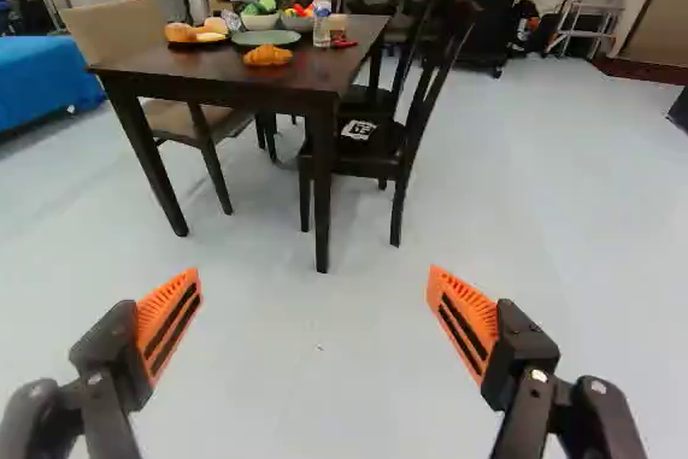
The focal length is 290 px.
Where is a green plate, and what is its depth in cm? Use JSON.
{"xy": [274, 36], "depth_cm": 107.8}
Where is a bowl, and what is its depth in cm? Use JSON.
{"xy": [252, 22], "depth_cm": 114.5}
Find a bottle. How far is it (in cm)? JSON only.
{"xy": [322, 0], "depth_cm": 91.0}
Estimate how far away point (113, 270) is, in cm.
115.5
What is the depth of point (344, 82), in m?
0.717
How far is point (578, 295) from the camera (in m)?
1.050
